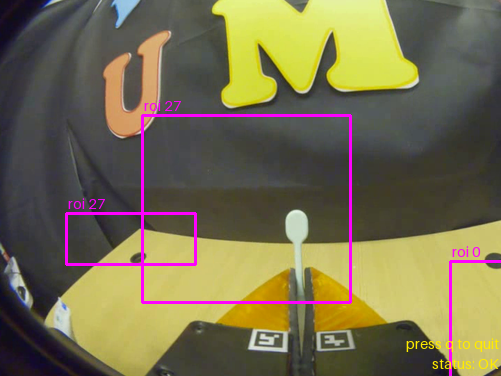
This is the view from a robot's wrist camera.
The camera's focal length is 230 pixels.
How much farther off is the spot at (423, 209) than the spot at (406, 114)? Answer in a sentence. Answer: Relative to the spot at (406, 114), the spot at (423, 209) is further back by 6.0 cm.
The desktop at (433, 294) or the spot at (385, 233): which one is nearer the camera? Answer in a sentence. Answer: The desktop at (433, 294) and the spot at (385, 233) differ in depth, and the closer of them is the desktop at (433, 294).
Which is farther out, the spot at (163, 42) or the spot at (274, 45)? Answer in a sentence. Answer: Of the spot at (163, 42) and the spot at (274, 45), the more distant from the viewpoint is the spot at (163, 42).
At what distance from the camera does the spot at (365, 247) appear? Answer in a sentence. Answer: The estimated depth of the spot at (365, 247) from the camera is 38.3 cm.
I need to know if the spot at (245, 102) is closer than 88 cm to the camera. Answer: Yep.
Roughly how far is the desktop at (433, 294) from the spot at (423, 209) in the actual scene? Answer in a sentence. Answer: The spot at (423, 209) lies at a distance from the desktop at (433, 294) of about 18.9 cm.
